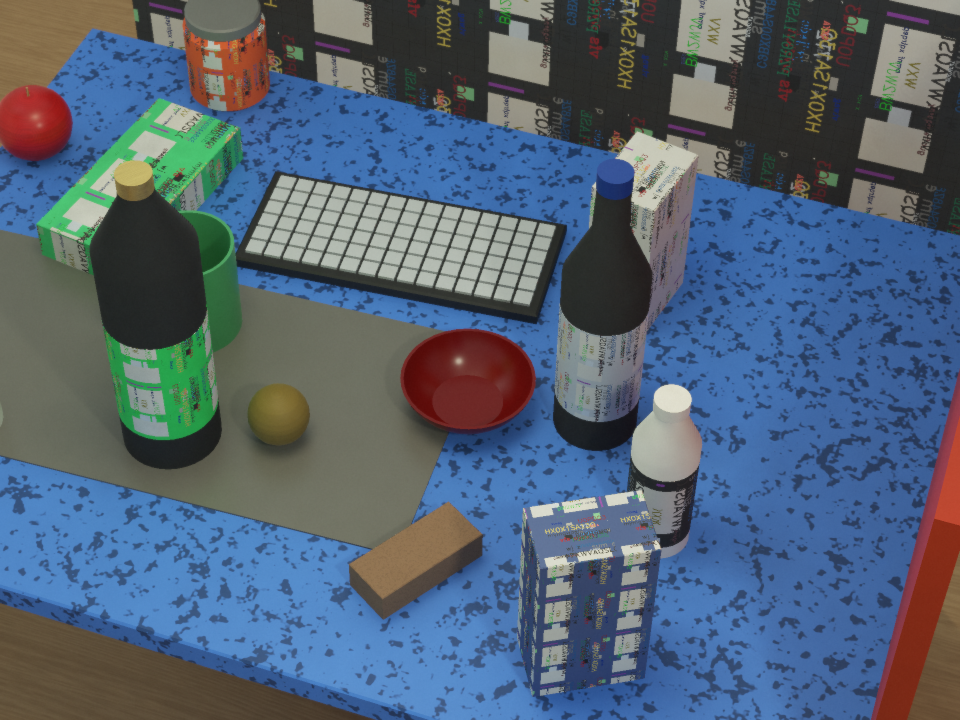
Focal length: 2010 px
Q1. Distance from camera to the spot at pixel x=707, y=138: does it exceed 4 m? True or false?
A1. false

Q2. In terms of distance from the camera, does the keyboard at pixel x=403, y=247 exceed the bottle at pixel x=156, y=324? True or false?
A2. true

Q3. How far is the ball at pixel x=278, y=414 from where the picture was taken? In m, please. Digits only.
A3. 1.75

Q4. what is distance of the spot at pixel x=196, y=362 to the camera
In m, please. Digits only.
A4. 1.69

